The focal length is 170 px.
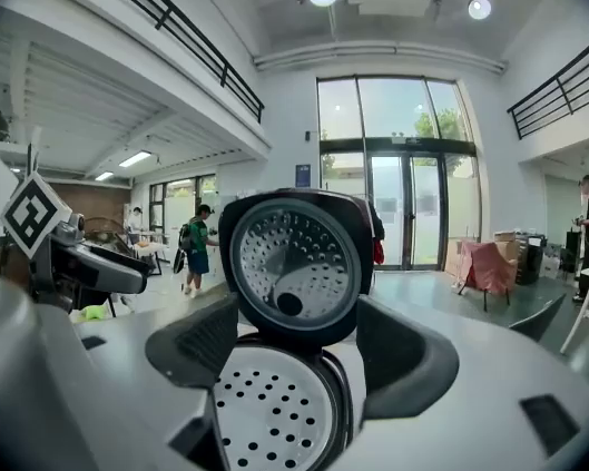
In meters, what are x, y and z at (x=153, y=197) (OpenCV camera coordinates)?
(-4.809, -1.169, 4.636)

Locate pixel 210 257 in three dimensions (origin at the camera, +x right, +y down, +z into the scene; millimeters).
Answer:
(-1749, 492, 3349)

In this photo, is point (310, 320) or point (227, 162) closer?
point (310, 320)

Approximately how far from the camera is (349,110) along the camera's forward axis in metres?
2.91

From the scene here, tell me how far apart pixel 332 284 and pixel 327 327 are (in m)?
0.08

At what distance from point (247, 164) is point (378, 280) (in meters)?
3.46

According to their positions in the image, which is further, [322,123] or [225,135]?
[322,123]

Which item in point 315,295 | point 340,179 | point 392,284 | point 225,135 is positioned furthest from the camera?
point 340,179

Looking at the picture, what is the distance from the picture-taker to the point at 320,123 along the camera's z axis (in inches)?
120.60

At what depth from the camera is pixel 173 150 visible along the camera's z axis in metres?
2.93

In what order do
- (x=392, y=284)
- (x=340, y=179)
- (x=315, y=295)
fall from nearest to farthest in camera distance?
(x=315, y=295), (x=392, y=284), (x=340, y=179)

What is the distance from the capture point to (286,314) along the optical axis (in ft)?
0.97

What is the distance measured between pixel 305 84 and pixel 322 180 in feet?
7.47

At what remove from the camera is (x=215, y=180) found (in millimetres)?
3698

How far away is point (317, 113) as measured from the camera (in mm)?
2918

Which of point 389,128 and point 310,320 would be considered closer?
point 310,320

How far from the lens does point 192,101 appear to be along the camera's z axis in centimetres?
129.9

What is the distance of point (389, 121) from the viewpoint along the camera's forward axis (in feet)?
8.98

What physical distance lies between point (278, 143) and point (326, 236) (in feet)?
11.44

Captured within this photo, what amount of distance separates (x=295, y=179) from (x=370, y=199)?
4.777ft

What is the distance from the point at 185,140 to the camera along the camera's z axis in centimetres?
256.6

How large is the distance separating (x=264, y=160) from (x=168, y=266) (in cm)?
374.9

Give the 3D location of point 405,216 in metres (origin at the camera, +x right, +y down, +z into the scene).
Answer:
(2.172, -0.330, 2.921)
